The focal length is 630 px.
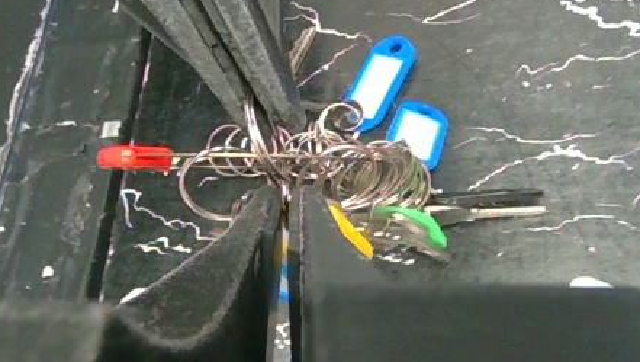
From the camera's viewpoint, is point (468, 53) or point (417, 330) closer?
point (417, 330)

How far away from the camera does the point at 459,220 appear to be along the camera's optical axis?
25.4 centimetres

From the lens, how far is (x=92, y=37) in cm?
34.3

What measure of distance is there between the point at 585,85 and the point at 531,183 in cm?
4.9

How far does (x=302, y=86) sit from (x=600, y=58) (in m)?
0.131

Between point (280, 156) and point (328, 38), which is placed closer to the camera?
point (280, 156)

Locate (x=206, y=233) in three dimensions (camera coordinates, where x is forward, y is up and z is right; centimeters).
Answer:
(28.2, -2.3, -5.0)

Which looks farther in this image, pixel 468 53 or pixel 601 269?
pixel 468 53

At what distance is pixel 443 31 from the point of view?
0.285m

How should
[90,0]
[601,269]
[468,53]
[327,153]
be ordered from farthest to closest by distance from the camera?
[90,0] → [468,53] → [601,269] → [327,153]

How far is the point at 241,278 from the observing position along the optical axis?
0.291 feet

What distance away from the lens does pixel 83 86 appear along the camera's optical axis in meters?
0.332

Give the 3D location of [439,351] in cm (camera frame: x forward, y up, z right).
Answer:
(3.3, -0.9, 0.6)

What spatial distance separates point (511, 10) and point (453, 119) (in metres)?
0.059

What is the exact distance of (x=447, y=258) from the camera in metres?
0.249

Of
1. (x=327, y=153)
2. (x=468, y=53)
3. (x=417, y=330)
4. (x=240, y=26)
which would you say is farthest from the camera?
(x=468, y=53)

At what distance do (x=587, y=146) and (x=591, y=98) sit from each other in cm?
2.1

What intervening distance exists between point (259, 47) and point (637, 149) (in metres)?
0.175

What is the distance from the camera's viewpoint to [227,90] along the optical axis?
142 millimetres

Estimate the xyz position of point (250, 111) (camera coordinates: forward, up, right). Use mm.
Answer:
(144, 16, -16)

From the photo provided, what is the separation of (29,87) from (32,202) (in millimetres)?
68

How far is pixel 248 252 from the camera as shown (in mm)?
99

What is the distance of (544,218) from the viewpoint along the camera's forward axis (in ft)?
0.809
